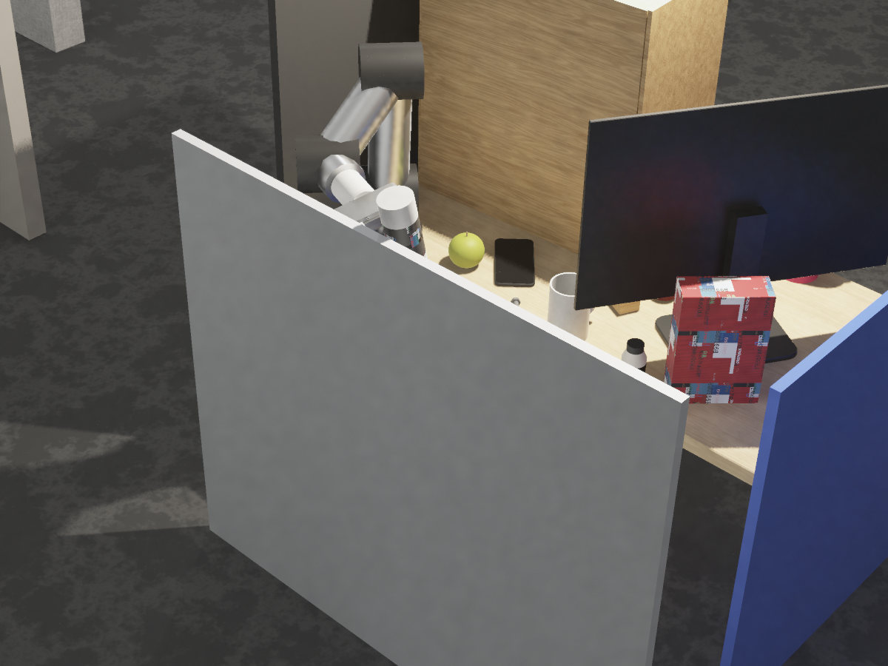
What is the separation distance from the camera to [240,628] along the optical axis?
3.051m

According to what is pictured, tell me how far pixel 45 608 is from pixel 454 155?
1.202 metres

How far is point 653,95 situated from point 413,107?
64.2 centimetres

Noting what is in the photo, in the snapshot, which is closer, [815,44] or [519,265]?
[519,265]

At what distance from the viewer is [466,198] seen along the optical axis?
3.163 meters

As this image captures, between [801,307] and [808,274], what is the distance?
0.141 meters

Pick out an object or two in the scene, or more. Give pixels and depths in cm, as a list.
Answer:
- phone (514, 263): 299.4 cm
- monitor (733, 197): 263.3 cm

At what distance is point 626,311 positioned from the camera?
287.9 centimetres

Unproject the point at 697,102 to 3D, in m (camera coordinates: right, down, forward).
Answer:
(0.475, -0.432, 2.947)

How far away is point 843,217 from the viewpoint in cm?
272.4

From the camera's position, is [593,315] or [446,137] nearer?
[593,315]

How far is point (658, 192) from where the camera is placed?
258.5 centimetres

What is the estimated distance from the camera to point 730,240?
2.668m

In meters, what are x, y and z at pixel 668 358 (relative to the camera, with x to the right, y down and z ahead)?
(0.381, 0.043, 2.671)

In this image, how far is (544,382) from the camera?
7.617 ft

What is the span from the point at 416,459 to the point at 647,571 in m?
0.476

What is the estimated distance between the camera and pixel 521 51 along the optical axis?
289.1 centimetres

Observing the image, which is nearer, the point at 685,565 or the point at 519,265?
the point at 519,265
